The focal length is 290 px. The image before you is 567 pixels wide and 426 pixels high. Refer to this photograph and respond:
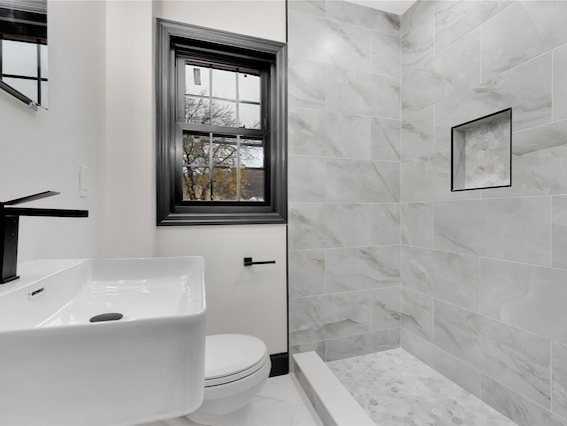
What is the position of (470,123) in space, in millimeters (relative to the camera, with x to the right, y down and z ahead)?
(1103, -526, 1714)

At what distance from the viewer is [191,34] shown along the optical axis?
1.81m

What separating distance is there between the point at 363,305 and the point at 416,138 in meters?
1.27

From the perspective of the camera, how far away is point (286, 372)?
197 cm

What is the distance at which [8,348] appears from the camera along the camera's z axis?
41 centimetres

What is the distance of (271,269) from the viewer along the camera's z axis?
1959mm

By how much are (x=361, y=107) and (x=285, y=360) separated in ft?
6.10

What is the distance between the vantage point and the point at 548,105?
4.34 feet

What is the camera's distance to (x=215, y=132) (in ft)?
6.52

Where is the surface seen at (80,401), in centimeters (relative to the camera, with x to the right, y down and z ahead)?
(-30, 28, 44)

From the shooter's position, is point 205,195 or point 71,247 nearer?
point 71,247

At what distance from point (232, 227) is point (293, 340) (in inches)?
34.7

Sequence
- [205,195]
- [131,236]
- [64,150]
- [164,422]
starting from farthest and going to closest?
[205,195] → [131,236] → [164,422] → [64,150]

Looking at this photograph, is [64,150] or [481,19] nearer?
[64,150]

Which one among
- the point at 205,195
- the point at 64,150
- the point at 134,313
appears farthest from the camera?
the point at 205,195

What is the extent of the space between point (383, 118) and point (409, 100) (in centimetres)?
22

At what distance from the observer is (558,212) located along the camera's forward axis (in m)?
1.29

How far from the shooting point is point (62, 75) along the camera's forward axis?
1093 millimetres

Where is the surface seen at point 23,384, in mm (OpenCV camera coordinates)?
(-360, 237, 414)

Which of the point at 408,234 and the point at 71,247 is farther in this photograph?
the point at 408,234

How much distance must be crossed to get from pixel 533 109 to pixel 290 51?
1432 millimetres

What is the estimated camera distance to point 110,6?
5.11 feet

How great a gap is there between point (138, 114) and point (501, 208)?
200 cm
